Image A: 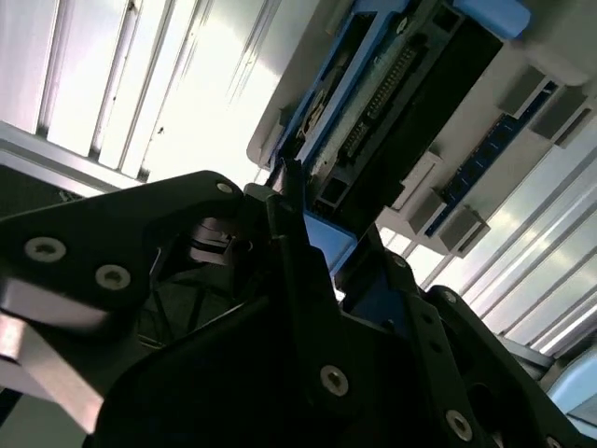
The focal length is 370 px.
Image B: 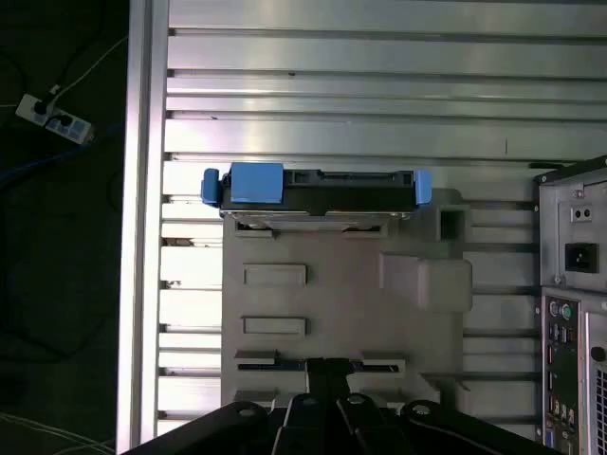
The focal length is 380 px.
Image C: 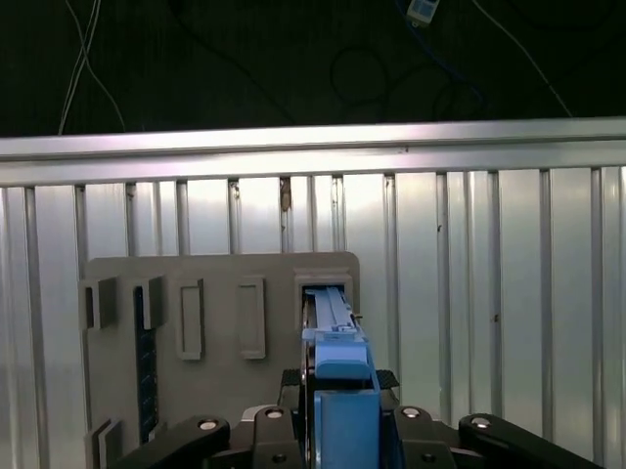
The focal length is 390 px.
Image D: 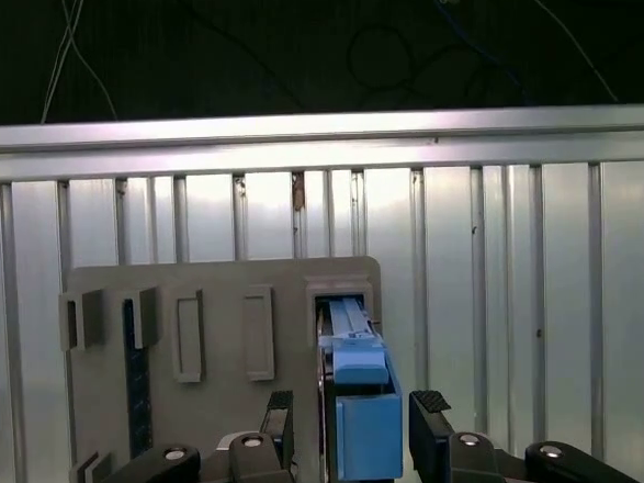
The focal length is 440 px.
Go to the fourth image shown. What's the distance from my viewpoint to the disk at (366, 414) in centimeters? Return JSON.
{"result_cm": 13.3}
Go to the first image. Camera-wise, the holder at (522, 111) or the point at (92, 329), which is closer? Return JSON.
{"result": "point at (92, 329)"}
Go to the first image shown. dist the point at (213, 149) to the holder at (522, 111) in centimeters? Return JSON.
{"result_cm": 22.4}
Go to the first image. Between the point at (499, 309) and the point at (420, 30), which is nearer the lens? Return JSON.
{"result": "point at (420, 30)"}
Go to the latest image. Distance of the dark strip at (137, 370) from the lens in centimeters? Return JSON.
{"result_cm": 27.3}
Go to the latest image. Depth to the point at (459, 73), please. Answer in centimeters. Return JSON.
{"result_cm": 109.5}
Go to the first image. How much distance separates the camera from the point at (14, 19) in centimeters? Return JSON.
{"result_cm": 24.3}
